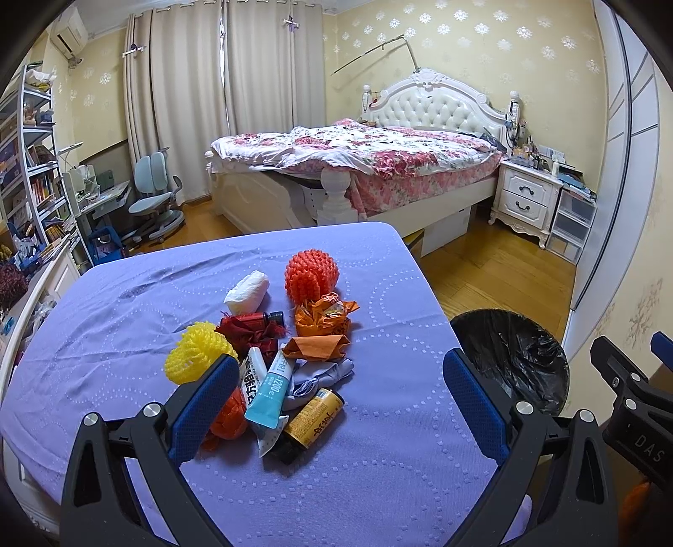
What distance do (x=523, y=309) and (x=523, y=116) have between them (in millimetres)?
1760

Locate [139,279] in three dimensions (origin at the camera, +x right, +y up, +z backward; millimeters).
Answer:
(-357, 6, -363)

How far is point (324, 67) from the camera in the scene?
8.440 ft

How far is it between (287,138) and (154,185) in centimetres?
148.8

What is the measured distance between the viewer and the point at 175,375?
18.2cm

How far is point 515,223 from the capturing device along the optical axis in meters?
1.663

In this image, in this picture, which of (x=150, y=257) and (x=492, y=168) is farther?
(x=492, y=168)

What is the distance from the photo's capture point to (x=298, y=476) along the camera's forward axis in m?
0.153

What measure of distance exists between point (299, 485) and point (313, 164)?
0.784 m

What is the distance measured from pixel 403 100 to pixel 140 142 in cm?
282.2

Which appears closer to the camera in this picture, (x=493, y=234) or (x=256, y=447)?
(x=256, y=447)

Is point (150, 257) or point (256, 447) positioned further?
point (150, 257)

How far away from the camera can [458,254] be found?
4.871ft

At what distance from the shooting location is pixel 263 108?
244.6 cm

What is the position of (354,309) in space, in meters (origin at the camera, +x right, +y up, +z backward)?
(0.017, -0.027, -0.269)

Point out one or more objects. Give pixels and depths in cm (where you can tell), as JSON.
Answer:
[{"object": "purple-covered table", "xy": [378, 463], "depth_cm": 15.9}, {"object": "red wrapper", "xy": [248, 328], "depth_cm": 24.6}, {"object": "white tissue wad", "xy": [248, 288], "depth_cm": 28.2}, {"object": "yellow foam net", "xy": [195, 351]}, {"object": "orange foam net", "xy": [309, 274]}, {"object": "desk chair", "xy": [155, 197], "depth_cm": 184.1}]

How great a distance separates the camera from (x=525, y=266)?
4.501 feet

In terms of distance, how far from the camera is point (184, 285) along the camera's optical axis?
353 millimetres
